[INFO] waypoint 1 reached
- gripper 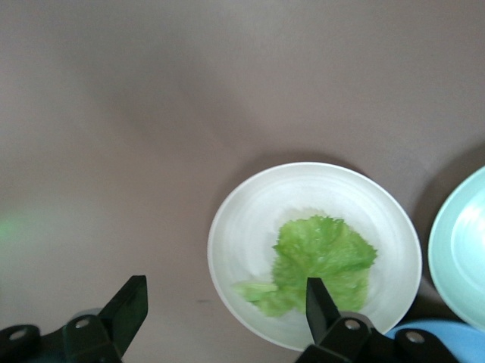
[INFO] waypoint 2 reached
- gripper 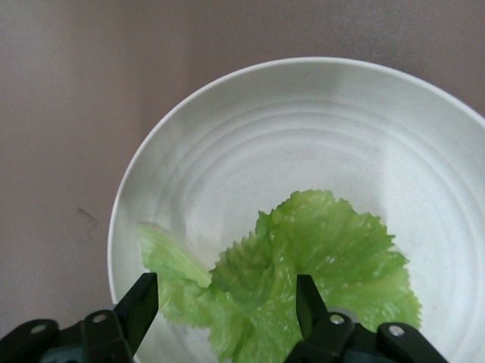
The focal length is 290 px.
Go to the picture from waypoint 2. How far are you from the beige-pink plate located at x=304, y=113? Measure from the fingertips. Roughly 0.109 m.
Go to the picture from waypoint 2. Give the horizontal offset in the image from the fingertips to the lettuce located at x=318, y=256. That's 0.049 m right.
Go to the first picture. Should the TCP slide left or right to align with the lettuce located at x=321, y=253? Pretty sure it's right.
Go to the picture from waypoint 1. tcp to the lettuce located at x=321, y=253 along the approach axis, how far 0.152 m.
